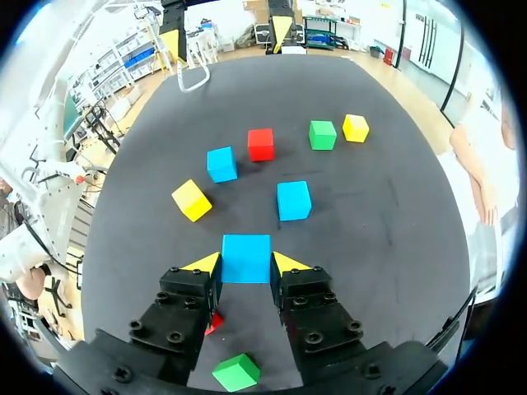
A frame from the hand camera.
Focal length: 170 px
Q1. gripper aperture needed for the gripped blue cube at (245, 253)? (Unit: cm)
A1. approx. 2.7 centimetres

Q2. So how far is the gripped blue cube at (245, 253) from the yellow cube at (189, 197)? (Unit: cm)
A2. approx. 10.7 centimetres

